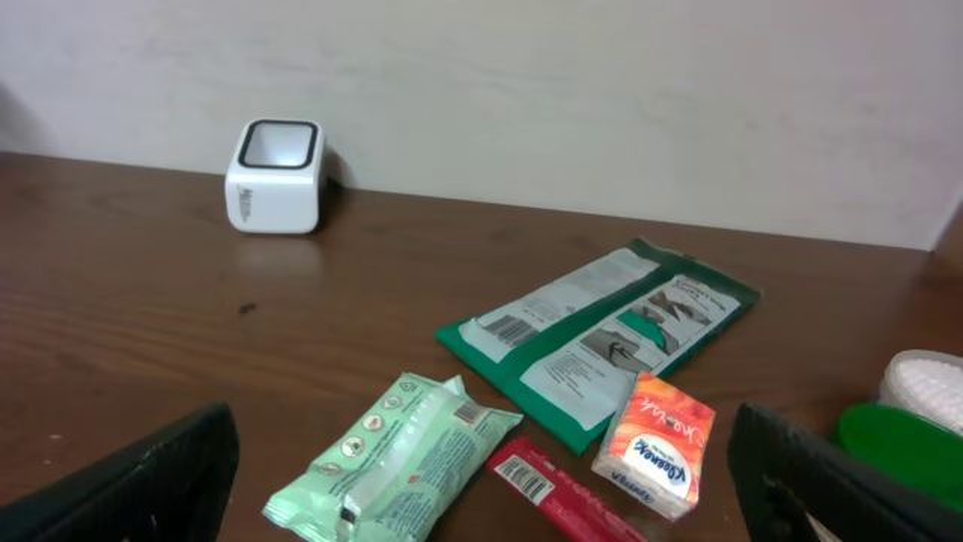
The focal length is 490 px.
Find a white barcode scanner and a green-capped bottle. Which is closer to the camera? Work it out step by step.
White barcode scanner: at (274, 175), depth: about 47.9 cm
Green-capped bottle: at (903, 438), depth: about 21.8 cm
Comparison: 21.8 < 47.9
Answer: green-capped bottle
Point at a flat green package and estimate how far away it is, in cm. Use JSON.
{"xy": [602, 339], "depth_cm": 37.2}
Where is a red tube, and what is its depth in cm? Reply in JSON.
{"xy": [565, 497], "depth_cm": 26.7}
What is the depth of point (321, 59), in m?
0.553
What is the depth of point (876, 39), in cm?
50.6
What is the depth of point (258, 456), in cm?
27.7
